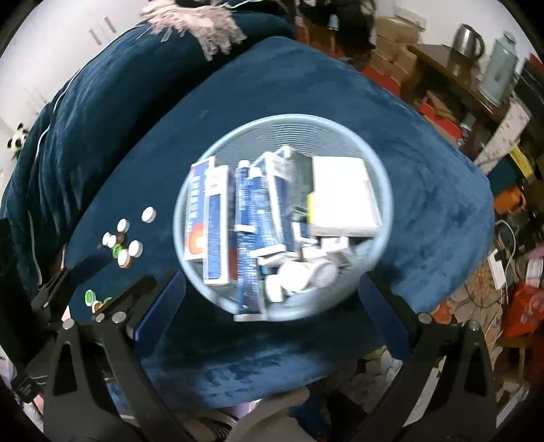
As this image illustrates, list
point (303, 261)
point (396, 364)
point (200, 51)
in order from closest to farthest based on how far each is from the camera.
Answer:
point (303, 261)
point (200, 51)
point (396, 364)

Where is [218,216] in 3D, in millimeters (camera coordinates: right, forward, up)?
(-50, 205, 0)

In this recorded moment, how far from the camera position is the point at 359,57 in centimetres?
113.2

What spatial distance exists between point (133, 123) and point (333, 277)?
0.604m

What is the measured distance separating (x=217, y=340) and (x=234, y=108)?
0.457 metres

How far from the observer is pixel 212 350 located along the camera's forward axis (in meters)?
0.240

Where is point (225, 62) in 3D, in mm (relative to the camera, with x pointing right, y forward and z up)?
(-138, 525, 494)

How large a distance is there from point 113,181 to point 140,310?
57.6 centimetres

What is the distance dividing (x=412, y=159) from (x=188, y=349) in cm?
45.2

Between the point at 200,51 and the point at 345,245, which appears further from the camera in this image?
the point at 200,51

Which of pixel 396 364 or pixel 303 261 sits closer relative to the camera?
pixel 303 261

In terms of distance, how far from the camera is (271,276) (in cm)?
20.6

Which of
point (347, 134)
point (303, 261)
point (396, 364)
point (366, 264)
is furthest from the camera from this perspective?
point (396, 364)

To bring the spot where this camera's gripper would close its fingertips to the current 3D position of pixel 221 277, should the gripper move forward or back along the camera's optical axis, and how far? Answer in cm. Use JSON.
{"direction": "forward", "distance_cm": 5.3}

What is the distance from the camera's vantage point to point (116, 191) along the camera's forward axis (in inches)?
17.48

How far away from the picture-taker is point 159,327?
0.074m

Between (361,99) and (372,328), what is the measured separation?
0.404 metres

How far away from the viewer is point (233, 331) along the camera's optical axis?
0.805 feet

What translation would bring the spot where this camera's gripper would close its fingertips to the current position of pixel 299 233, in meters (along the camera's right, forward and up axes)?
(0.029, 0.076, 0.021)

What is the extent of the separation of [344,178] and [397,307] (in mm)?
155

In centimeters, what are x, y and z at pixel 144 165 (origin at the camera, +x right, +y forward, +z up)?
(-31.1, 44.4, 12.9)

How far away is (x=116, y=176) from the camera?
0.472 metres

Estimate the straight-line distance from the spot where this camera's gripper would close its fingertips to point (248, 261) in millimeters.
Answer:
70

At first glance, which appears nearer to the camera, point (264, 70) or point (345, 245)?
point (345, 245)

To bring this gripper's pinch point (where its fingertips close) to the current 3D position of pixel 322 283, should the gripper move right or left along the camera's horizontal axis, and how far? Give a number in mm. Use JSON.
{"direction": "right", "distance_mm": 53}

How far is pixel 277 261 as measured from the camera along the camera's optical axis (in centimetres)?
19.8

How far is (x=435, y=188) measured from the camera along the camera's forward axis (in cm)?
24.1
